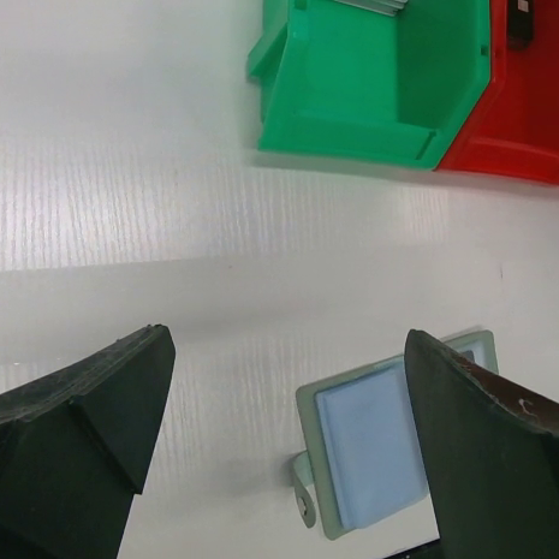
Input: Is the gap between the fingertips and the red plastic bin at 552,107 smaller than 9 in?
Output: No.
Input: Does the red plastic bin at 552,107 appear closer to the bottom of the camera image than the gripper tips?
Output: No.
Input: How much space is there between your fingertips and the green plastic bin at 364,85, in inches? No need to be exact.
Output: 9 in.
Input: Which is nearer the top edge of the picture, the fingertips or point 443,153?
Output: Point 443,153.
